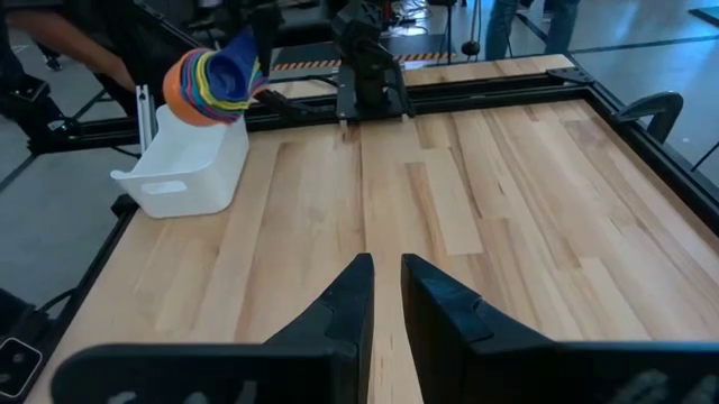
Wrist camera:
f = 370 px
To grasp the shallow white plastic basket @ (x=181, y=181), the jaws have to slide left.
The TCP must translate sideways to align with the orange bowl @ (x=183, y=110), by 20.0 cm left.
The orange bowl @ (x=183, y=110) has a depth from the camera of 40.0 cm.
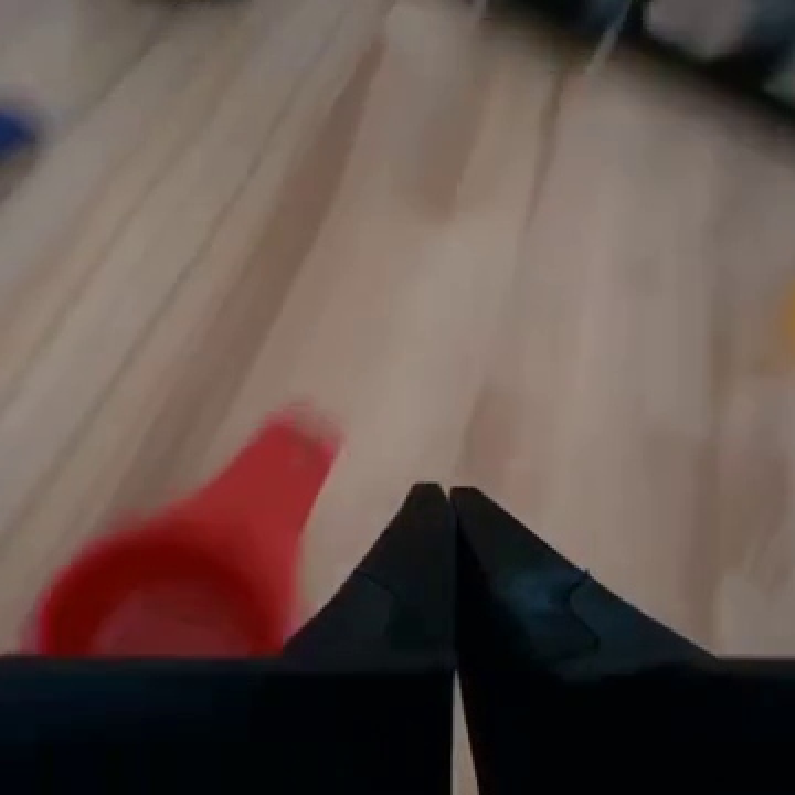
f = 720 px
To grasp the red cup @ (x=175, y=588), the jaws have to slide left.
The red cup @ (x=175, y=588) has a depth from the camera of 24.1 cm.
